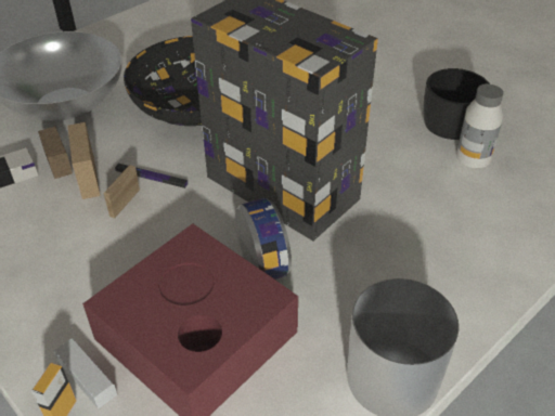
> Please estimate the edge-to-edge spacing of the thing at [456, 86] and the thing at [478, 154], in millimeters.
9mm.
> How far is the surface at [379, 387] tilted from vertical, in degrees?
1°.
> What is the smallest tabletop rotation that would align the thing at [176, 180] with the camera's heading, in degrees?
70°.
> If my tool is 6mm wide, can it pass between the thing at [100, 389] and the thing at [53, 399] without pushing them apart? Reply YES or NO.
YES.
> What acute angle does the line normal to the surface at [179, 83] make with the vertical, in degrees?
27°.
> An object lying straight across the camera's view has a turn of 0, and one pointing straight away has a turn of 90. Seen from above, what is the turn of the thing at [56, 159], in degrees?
64°.
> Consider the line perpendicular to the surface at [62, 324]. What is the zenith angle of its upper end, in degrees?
0°.
